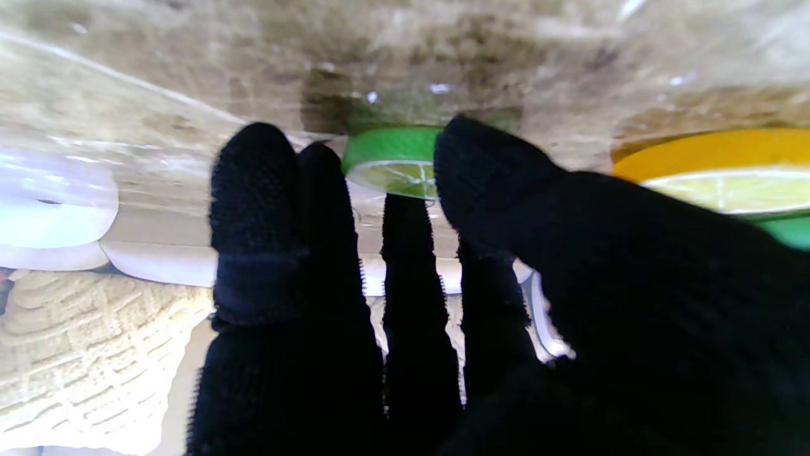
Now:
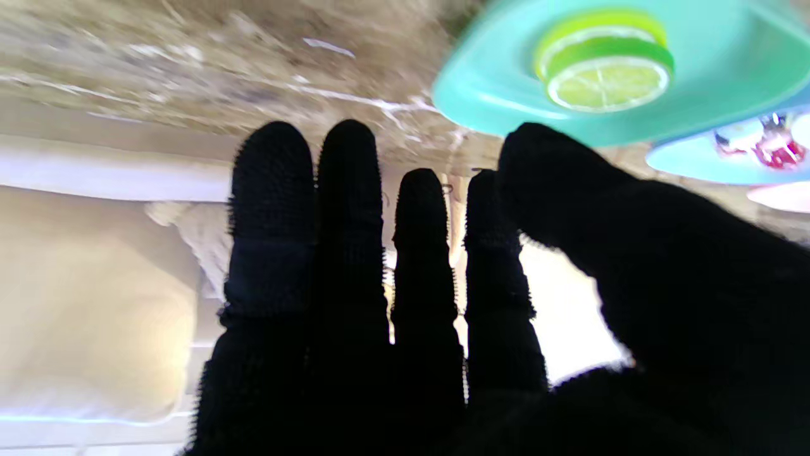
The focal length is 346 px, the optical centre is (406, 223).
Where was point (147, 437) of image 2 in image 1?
out of view
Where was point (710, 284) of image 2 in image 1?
on the gripper
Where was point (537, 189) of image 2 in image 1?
on the gripper
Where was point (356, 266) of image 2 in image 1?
on the gripper
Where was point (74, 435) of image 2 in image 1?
out of view
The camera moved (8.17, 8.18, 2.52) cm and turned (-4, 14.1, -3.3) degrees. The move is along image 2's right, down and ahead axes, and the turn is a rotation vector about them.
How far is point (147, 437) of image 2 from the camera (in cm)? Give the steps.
Same point in image 1: out of view, so can't triangulate
Depth by eye: about 28.8 cm
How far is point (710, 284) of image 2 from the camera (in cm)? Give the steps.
Same point in image 1: it moves with the camera, so can't triangulate
Depth by eye: about 4.8 cm
